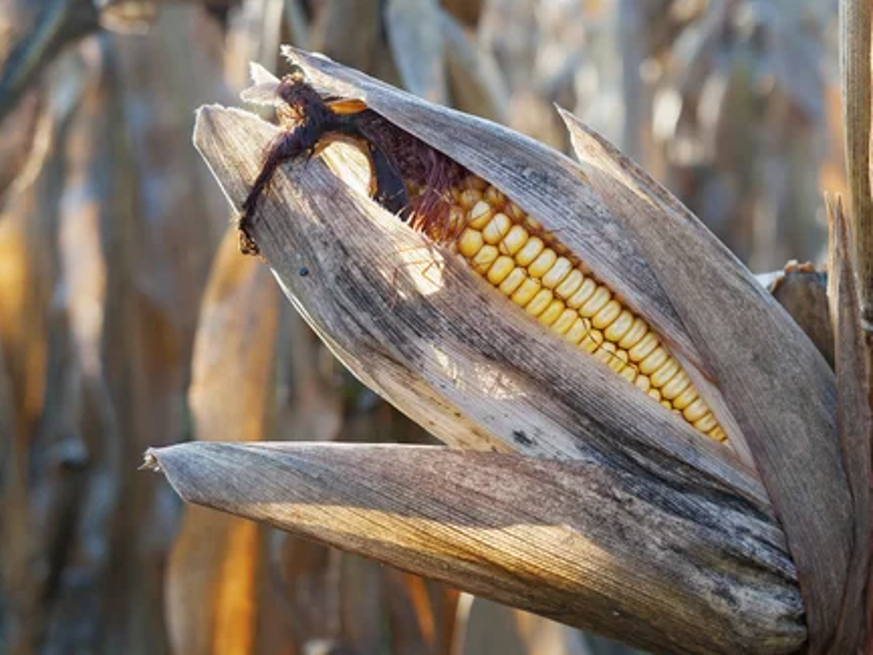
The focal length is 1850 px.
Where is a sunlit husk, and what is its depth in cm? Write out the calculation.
Location: (523, 535)
Edges: (154, 450), (801, 607)
Size in pixels = sqrt((801 - 154)^2 + (607 - 450)^2) = 666 px
True size ≈ 19.0 cm
Depth = focal length * true size / size in pixels = 1850 * 19.0 / 666 = 52.8 cm
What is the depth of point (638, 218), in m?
0.548
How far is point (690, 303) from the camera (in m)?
0.545
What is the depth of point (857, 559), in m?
0.534
